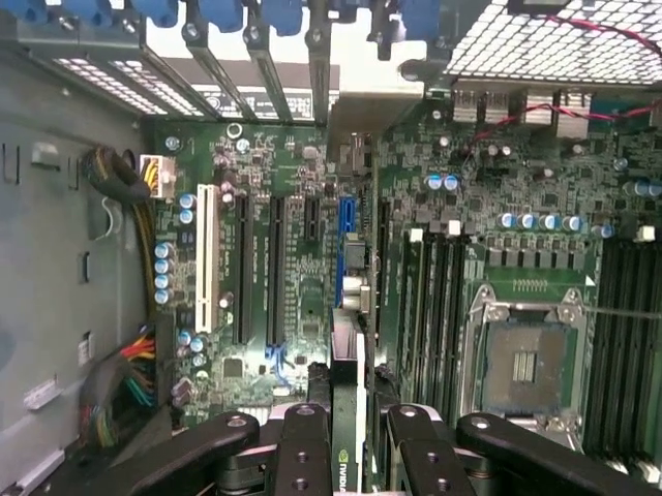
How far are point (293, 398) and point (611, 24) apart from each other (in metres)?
0.236

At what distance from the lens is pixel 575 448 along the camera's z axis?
25.3 cm

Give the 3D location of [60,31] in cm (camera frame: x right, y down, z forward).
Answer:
(-8.8, -7.2, 13.1)

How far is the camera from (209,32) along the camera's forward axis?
0.133 meters

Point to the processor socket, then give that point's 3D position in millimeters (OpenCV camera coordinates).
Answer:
(524, 367), at (123, 73, 256)

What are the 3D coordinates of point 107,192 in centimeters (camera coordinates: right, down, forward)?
(-10.1, -2.7, 18.4)

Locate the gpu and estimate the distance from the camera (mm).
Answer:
(348,412), 127 mm

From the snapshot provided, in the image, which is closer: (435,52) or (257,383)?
(435,52)

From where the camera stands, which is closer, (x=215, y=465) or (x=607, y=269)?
(x=215, y=465)

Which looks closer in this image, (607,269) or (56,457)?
(56,457)

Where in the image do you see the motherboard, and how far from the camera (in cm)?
(299, 258), 24.8 cm

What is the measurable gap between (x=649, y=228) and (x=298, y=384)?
227 mm

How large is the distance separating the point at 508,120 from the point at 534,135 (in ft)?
0.097

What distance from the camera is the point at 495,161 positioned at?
0.244 metres

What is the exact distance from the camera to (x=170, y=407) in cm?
24.9

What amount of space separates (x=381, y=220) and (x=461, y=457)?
160 millimetres

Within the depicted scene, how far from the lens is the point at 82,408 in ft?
0.609

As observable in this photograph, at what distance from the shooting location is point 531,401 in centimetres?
25.6

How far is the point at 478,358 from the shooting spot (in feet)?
0.833

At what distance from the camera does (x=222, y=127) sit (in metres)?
0.243
